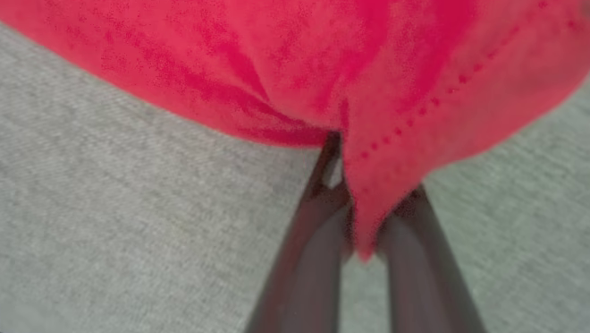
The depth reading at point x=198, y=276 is 0.13 m.
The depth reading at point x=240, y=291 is 0.13 m.
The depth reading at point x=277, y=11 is 0.09 m.
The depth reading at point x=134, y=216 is 0.12 m.
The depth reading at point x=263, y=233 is 0.12 m.
